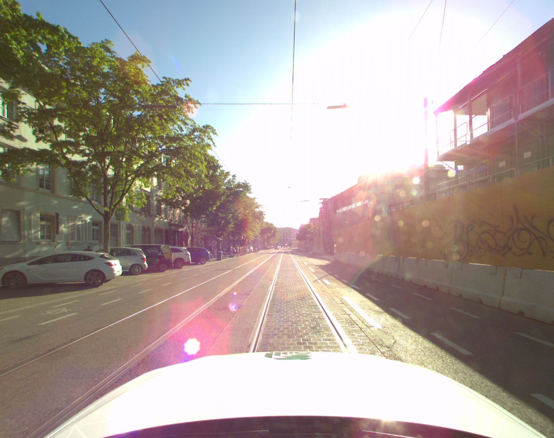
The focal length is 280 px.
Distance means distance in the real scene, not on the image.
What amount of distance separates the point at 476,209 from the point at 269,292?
250 inches

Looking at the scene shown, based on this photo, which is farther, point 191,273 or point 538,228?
point 191,273

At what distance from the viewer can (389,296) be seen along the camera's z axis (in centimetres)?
818

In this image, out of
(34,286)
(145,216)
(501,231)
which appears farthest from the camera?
(145,216)

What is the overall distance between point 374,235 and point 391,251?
8.52 feet

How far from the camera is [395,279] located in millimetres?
12501

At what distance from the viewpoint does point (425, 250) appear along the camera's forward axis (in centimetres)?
1016

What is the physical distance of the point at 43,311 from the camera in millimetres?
7271

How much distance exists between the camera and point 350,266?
2136cm

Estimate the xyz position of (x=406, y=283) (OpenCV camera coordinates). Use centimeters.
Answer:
(517, 255, 1091)

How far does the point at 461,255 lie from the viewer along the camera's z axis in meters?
7.93

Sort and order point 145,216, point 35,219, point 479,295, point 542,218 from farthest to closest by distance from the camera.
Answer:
point 145,216
point 35,219
point 479,295
point 542,218

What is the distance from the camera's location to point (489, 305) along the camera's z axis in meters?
6.72

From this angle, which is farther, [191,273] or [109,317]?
[191,273]

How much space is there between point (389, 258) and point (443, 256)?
15.6 ft

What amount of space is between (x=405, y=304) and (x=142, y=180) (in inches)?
642

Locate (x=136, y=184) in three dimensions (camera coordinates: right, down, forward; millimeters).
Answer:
(-8631, -2023, 17929)

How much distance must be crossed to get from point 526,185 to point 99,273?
47.5 feet

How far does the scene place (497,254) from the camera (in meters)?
6.74

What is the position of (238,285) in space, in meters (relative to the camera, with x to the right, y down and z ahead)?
(-1.50, 2.57, 10.83)

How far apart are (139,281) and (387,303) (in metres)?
11.8

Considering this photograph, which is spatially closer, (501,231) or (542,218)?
(542,218)

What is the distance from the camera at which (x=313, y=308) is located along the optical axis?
6.64 meters
